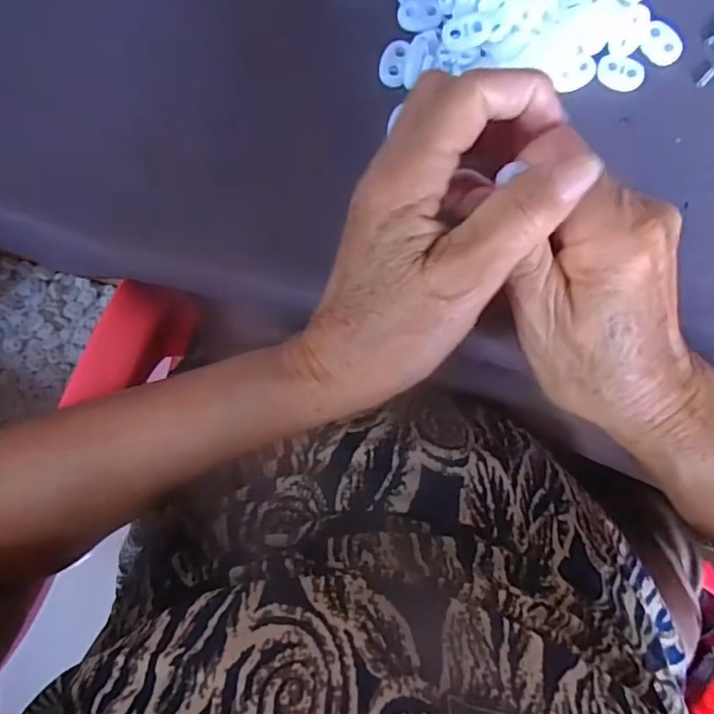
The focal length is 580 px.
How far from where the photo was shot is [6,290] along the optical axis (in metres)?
0.739

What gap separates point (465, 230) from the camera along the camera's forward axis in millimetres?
202

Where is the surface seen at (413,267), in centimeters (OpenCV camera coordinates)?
(1.9, -3.0, 19.9)

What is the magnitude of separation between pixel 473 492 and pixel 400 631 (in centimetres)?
8.9

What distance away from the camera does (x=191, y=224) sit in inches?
14.94

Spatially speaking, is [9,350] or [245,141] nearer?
[245,141]

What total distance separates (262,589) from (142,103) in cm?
29.2

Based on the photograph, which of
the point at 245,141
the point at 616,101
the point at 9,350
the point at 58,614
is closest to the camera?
the point at 616,101

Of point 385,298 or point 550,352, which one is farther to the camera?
point 550,352

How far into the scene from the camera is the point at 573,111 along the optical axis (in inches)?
11.95

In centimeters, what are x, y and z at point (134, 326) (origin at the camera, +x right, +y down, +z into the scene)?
(-12.7, -1.7, 32.3)

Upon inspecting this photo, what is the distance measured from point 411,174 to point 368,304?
47 mm

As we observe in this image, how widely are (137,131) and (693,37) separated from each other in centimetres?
30.6

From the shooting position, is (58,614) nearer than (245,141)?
No

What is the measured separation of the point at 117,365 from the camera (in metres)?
0.316

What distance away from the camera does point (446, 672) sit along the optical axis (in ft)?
0.641

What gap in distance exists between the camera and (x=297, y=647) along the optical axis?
0.607 feet

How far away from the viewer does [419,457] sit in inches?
11.27

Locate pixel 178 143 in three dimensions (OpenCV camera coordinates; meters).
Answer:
(-0.114, -0.135, 0.367)

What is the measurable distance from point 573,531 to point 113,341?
0.859 feet

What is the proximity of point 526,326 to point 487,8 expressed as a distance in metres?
0.163

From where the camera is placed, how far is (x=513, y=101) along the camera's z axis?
0.207 m

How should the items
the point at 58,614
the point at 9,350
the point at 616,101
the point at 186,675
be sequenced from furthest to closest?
the point at 9,350 > the point at 58,614 > the point at 616,101 > the point at 186,675
